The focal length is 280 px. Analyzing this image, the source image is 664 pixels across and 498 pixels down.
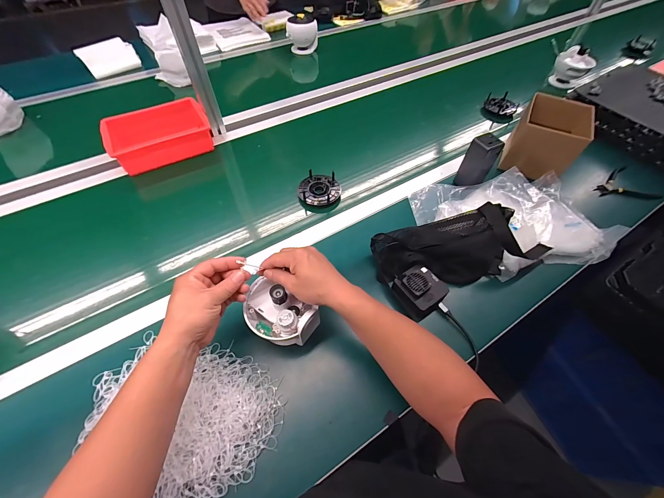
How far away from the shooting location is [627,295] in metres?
0.574

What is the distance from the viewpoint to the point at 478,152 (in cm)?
59.8

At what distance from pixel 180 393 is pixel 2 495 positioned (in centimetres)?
29.5

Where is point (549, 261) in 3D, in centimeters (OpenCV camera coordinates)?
(44.4, 2.6, 57.5)

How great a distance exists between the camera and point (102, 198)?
2.356ft

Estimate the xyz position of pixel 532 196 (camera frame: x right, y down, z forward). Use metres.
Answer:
(0.451, -0.117, 0.635)

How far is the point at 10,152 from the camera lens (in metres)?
0.869

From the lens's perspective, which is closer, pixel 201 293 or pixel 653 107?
pixel 201 293

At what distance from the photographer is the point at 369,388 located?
449mm

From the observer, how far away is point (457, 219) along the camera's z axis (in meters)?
0.556

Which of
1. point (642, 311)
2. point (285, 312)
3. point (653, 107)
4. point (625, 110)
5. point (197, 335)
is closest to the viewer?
point (197, 335)

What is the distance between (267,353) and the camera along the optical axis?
1.571ft

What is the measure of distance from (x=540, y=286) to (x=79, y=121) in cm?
141.9

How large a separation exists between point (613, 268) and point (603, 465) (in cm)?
71.4

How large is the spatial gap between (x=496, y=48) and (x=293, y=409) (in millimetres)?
1307

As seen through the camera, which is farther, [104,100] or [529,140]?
[104,100]

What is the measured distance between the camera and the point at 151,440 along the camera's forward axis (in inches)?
12.16

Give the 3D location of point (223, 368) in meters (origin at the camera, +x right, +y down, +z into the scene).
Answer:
(-0.173, 0.192, 0.452)

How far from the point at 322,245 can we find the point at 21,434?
1.820 ft

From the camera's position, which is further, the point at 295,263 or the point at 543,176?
the point at 543,176

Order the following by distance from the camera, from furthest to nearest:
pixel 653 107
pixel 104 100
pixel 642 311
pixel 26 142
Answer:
1. pixel 104 100
2. pixel 26 142
3. pixel 653 107
4. pixel 642 311

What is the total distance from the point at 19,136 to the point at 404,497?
4.387 ft

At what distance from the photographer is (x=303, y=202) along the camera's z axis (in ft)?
2.207
